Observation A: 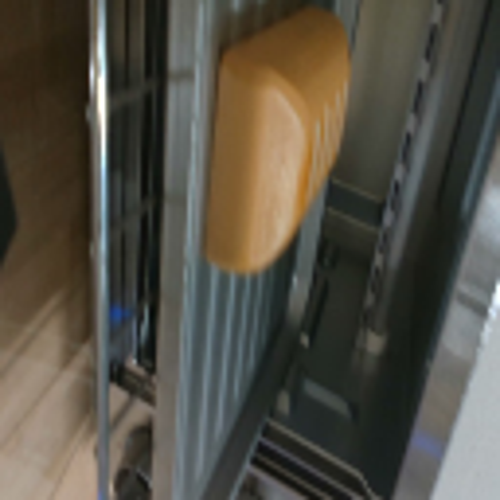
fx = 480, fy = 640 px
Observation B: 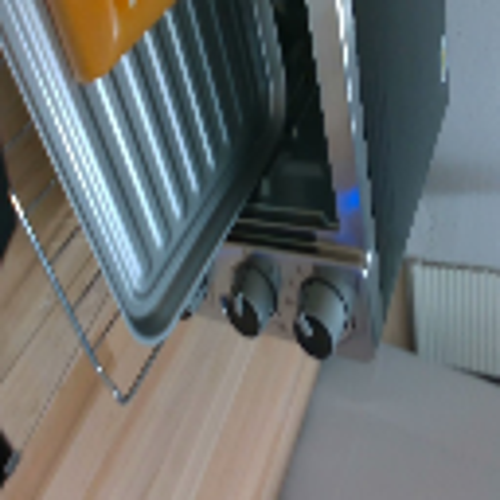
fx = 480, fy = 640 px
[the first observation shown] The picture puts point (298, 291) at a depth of 35.0 cm.
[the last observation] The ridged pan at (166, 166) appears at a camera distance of 32.1 cm.
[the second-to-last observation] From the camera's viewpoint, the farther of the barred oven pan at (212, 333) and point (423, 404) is point (423, 404).
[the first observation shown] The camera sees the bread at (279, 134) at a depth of 15.2 cm.
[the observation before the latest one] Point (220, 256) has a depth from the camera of 16.7 cm.
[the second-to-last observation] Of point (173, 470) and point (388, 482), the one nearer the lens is point (173, 470).
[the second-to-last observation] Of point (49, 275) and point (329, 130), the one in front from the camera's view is point (329, 130).
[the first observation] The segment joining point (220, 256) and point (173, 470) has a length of 6.6 cm.
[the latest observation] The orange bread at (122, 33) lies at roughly 25.4 cm from the camera.
